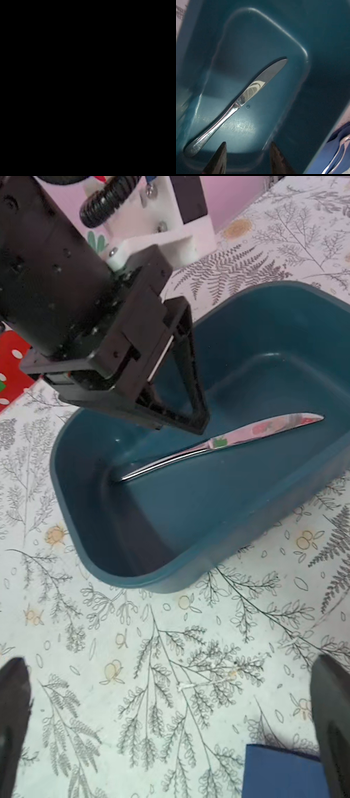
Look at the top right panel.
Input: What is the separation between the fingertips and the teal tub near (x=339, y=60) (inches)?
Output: 5.4 in.
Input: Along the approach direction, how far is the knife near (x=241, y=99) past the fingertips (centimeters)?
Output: 5.7 cm.
